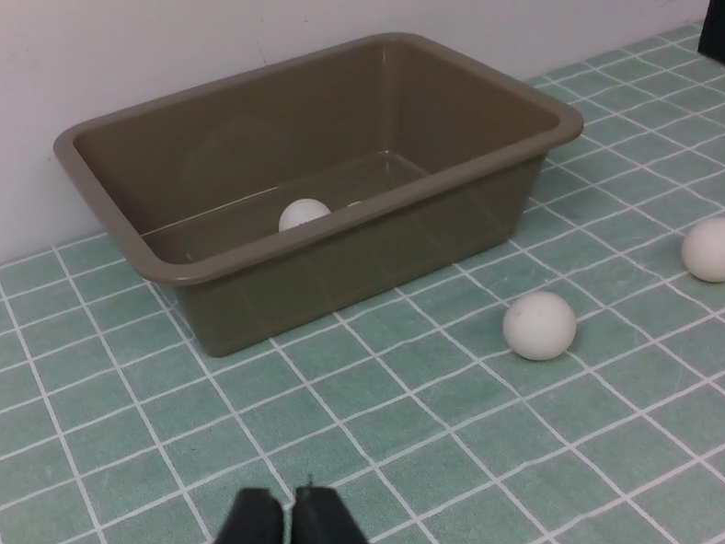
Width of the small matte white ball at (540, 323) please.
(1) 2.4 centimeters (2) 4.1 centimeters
(2) 4.1 centimeters
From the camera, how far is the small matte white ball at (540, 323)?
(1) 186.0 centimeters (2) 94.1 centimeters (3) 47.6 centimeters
(3) 47.6 centimeters
